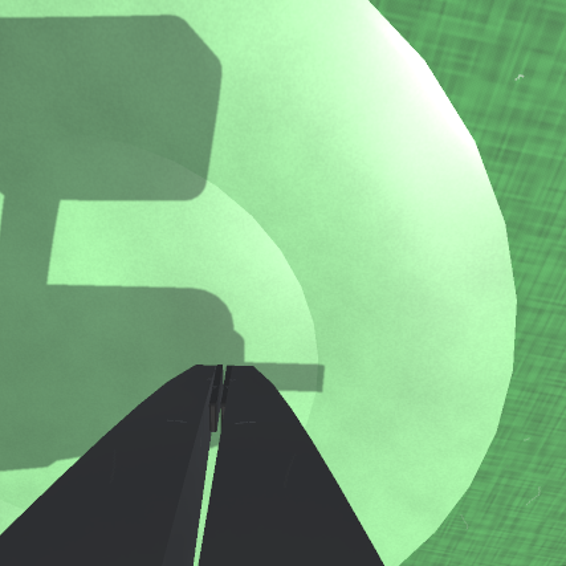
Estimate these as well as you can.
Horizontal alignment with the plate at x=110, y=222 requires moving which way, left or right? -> Left
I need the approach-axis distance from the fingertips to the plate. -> Around 1.1 centimetres
